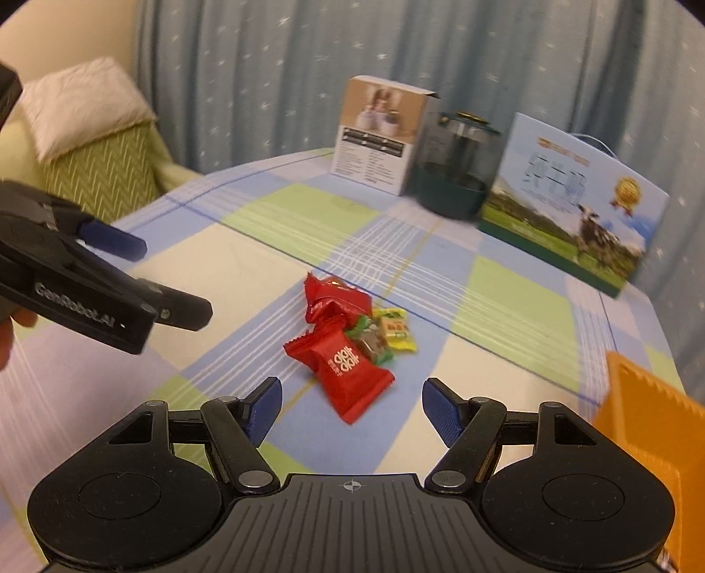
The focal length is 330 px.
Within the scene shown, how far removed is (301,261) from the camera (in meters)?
0.336

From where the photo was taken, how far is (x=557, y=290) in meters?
0.395

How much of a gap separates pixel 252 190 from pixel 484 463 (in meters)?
0.472

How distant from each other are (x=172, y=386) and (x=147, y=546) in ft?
0.623

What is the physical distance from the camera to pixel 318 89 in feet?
2.331

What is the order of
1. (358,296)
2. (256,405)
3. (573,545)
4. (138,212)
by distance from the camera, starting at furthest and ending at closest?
(138,212) → (358,296) → (256,405) → (573,545)

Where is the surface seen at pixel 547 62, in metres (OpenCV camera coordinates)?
(0.352, -0.439, 0.395)

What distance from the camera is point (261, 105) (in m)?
0.781

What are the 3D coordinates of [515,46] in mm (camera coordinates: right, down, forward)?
(350, -554, 479)

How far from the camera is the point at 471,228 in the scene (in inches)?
19.26

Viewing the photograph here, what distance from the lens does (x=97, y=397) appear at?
17.3 centimetres

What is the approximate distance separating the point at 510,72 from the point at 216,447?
0.785 metres

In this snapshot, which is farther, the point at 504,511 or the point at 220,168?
the point at 220,168

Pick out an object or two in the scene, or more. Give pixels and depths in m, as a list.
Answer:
- yellow wrapper (397, 333): 0.265 m

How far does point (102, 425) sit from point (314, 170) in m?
0.521

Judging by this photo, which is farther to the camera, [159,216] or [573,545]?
[159,216]

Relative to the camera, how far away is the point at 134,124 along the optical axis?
769 millimetres

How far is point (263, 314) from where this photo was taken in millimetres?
269
